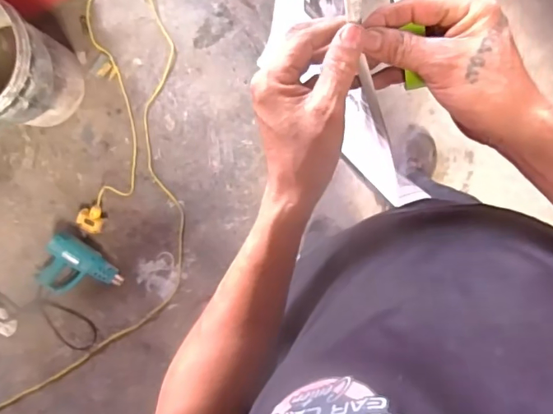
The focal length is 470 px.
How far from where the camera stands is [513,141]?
0.329 m

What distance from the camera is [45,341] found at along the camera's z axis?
4.789 feet

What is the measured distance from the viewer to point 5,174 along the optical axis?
1461 millimetres

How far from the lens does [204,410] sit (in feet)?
1.211

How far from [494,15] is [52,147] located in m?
1.406

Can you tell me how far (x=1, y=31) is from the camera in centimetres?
126.8

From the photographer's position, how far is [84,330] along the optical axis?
1.447 metres

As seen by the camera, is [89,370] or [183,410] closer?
[183,410]

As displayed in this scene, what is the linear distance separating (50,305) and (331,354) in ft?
4.490

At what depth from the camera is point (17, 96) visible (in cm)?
112.7

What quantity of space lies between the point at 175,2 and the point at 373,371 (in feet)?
4.502

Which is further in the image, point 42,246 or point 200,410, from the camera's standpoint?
point 42,246

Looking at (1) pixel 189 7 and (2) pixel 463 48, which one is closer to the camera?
(2) pixel 463 48

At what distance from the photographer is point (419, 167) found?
1.350 metres

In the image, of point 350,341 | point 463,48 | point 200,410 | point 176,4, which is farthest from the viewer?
point 176,4

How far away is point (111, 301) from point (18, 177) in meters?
0.478

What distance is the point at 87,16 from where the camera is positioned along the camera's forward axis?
4.622 feet

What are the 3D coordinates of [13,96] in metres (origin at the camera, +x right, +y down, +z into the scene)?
(-0.640, -0.269, 1.115)

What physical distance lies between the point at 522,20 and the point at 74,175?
1.382 metres

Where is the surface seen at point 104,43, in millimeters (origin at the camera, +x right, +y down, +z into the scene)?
(-527, -501, 1405)

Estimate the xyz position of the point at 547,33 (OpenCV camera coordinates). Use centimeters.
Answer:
(74.1, -47.7, 131.0)

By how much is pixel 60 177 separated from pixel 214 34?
2.129 feet

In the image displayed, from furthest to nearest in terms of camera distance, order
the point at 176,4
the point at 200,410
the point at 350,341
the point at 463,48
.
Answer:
the point at 176,4 → the point at 200,410 → the point at 463,48 → the point at 350,341
